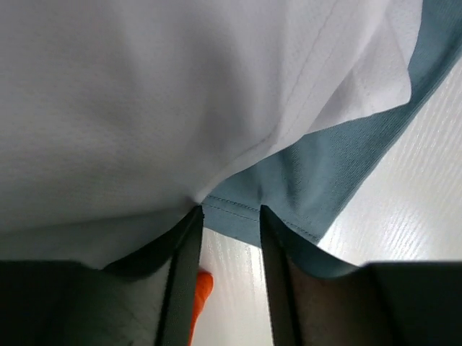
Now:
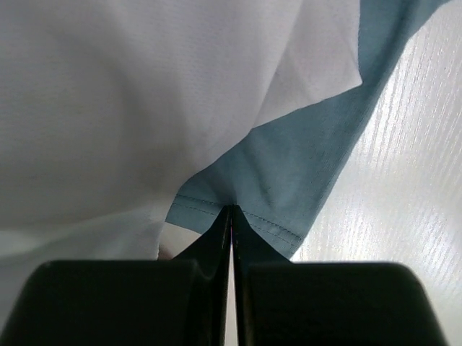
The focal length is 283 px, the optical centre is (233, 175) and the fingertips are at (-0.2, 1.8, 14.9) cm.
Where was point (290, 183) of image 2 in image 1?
[317, 186]
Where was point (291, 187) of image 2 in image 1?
[317, 190]
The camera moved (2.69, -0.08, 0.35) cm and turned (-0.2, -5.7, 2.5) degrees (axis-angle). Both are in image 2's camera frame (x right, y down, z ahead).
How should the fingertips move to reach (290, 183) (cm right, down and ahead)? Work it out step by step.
Same point in image 1: (317, 186)
Lens distortion: small
Without the rotation = (317, 186) rotated by (0.2, 5.7, -2.5) degrees = (349, 181)
Shift in x = 349 - 290 = 59 px
Pixels from centre = 349 - 233 = 116 px
Depth = (focal length × move right - pixels from centre × move ahead) / shift = (283 × 2.69 - 116 × 0.35) / 59 = (761.27 - 40.6) / 59 = 720.67 / 59 = 12.2 cm
Right of the camera = (x - centre x) × depth / focal length = (290 - 233) × 12.2 / 283 = 2.5 cm
Down from the camera = (y - centre y) × depth / focal length = (183 - 175) × 12.2 / 283 = 0.3 cm
Offset = (right, down, depth) - fingertips = (2.5, 0.3, 12.2) - (-0.2, 1.8, 14.9) = (2.7, -1.5, -2.7) cm
Between the fingers? no
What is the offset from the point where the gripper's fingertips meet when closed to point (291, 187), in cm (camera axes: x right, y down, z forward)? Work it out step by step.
Same point in image 1: (317, 190)
Lens distortion: small
Without the rotation = (317, 190) rotated by (0.2, 5.7, -2.5) degrees = (349, 185)
Shift in x = 349 - 291 = 58 px
Pixels from centre = 349 - 233 = 116 px
Depth = (focal length × move right - pixels from centre × move ahead) / shift = (283 × 2.69 - 116 × 0.35) / 58 = (761.27 - 40.6) / 58 = 720.67 / 58 = 12.4 cm
Right of the camera = (x - centre x) × depth / focal length = (291 - 233) × 12.4 / 283 = 2.5 cm
Down from the camera = (y - centre y) × depth / focal length = (187 - 175) × 12.4 / 283 = 0.5 cm
Offset = (right, down, depth) - fingertips = (2.5, 0.5, 12.4) - (-0.2, 1.8, 14.9) = (2.7, -1.3, -2.5) cm
Between the fingers? no
